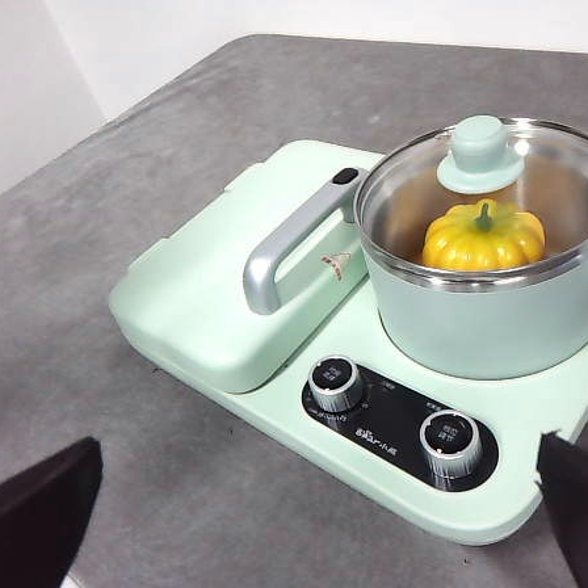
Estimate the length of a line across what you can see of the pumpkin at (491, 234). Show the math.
Physical size ≈ 7.7 cm
Edge pixels: (425, 234), (545, 234)
Size in pixels = 545 − 425 = 120 px
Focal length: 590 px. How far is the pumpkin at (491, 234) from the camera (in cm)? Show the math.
Distance from the camera = focal length × physical size / size in pixels = 590 × 7.7 / 120 = 37.9 cm
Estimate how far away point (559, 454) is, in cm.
11.1
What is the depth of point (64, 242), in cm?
72.4
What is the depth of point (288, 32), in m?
1.019
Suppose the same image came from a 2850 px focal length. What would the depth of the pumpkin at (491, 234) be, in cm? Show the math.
Distance from the camera = focal length × physical size / size in pixels = 2850 × 7.7 / 120 = 182.9 cm
